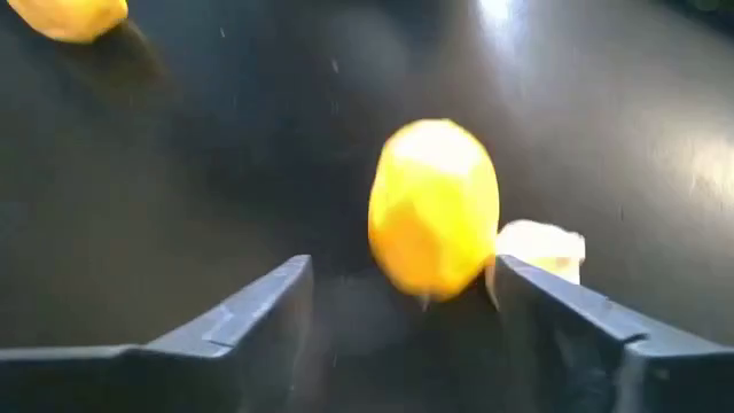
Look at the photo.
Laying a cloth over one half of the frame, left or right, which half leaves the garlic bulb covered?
Right.
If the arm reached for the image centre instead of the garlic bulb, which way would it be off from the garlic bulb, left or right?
Left.
